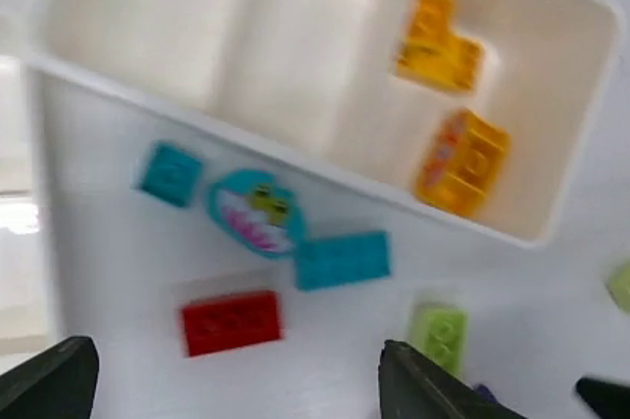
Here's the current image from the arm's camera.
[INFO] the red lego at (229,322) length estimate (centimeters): 6.2
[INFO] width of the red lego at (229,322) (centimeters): 3.4
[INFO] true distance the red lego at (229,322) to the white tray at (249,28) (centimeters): 18.1
